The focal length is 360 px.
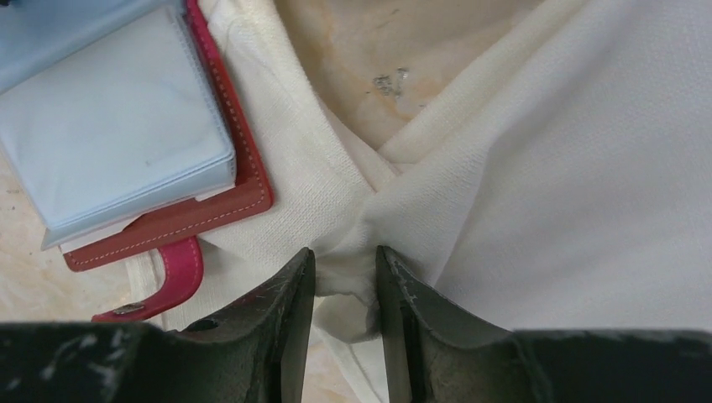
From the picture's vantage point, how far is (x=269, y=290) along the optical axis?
3.77 inches

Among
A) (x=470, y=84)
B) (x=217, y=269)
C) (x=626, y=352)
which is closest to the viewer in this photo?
(x=626, y=352)

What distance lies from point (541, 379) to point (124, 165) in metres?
0.157

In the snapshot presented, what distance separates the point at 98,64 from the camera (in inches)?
5.20

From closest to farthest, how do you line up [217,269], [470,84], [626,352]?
[626,352]
[470,84]
[217,269]

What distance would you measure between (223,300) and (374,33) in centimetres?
13.5

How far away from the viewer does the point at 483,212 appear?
13.4cm

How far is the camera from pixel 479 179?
4.80 inches

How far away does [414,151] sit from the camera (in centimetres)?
13.7

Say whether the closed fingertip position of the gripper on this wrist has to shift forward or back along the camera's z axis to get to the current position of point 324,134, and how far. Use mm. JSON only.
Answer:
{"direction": "back", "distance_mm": 19}

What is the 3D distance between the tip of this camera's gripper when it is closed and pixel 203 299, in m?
0.079

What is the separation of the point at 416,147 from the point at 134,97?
10.6 centimetres

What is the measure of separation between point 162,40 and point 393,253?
4.38 inches

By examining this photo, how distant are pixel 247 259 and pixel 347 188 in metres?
0.057

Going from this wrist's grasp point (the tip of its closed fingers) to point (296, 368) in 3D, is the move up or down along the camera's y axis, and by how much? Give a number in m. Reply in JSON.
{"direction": "down", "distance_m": 0.024}

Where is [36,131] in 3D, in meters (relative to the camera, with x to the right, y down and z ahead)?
(-0.129, -0.029, 0.145)

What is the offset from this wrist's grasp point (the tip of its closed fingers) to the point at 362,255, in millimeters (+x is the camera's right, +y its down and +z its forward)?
(6, 0, -6)

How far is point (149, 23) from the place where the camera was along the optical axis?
0.125 m

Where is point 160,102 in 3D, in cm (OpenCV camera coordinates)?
(-7.2, -3.8, 13.3)

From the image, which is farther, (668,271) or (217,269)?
(217,269)

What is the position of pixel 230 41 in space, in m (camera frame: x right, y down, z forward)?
(-0.045, -0.058, 0.128)

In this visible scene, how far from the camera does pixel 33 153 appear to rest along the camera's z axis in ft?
0.482

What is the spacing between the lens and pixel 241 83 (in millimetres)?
133

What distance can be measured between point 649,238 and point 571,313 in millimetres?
39

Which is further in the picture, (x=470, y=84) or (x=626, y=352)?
(x=470, y=84)

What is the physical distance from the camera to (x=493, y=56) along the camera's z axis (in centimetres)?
12.2

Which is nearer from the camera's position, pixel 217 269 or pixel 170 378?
pixel 170 378
